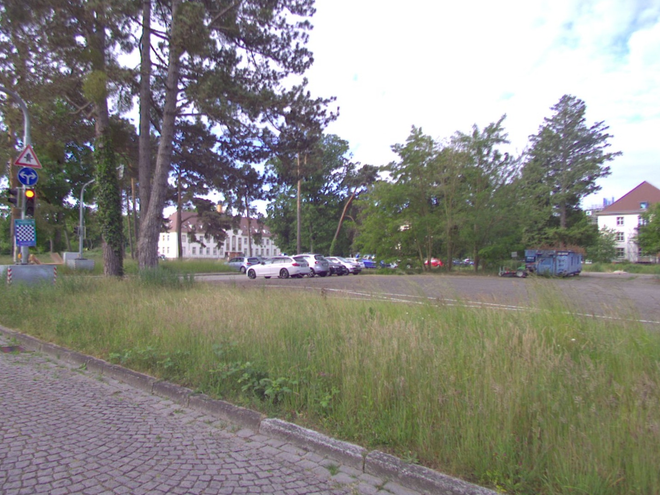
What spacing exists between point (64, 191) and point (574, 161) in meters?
79.7

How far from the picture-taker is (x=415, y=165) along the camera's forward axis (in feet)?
107

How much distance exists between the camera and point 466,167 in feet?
114

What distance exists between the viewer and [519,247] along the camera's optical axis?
30006 millimetres

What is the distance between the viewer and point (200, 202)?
44612 millimetres

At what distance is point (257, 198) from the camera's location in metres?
21.8

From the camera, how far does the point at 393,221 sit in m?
30.5

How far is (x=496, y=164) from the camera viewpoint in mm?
33817

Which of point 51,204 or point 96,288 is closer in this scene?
point 96,288

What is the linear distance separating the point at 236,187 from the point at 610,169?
7916cm

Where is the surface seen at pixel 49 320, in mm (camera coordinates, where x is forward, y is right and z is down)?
(8704, -5665, 1436)

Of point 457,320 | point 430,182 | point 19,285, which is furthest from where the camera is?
point 430,182

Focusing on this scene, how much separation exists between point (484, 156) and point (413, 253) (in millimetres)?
8605

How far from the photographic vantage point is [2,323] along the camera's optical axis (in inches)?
349

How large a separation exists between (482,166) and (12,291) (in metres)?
29.2

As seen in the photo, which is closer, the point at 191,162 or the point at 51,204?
the point at 191,162

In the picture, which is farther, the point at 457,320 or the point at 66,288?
the point at 66,288

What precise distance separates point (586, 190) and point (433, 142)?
59.0 m

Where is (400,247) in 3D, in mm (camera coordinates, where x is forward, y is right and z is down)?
(34274, 5129, -19)

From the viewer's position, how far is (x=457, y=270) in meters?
35.3

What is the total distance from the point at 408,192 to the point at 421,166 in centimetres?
223

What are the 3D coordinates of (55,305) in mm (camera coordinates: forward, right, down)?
(9538, -6058, 1258)

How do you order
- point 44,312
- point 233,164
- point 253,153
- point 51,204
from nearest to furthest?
1. point 44,312
2. point 233,164
3. point 253,153
4. point 51,204
